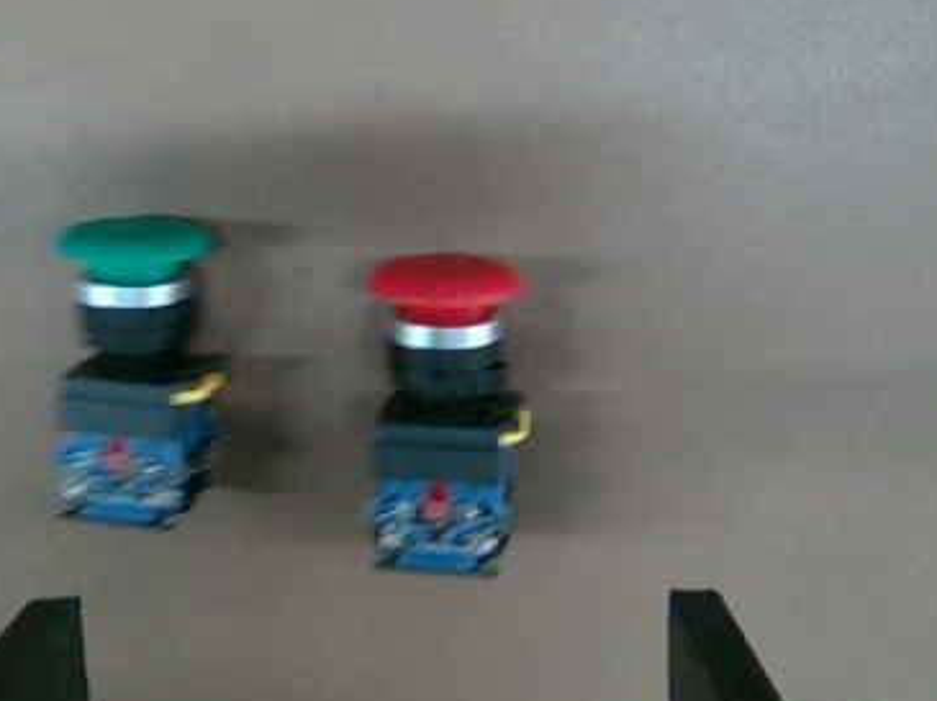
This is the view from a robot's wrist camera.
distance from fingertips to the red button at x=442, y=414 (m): 0.094
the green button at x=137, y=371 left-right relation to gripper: left
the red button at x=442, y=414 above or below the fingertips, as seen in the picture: above
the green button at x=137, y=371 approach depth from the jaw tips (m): 0.106
